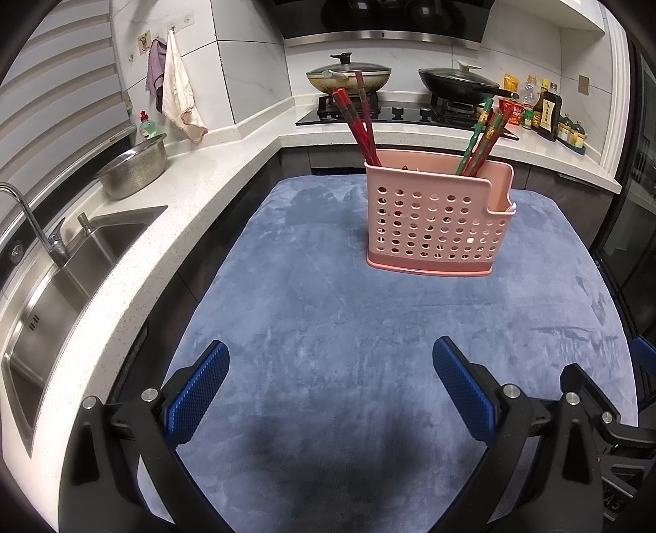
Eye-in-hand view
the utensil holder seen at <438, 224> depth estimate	26.8 cm
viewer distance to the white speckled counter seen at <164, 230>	36.9 cm
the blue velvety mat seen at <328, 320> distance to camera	29.6 cm
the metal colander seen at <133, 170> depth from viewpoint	51.6 cm
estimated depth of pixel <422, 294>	30.5 cm
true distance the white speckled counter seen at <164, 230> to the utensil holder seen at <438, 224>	42.4 cm
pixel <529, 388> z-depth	19.1 cm
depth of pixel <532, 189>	61.1 cm
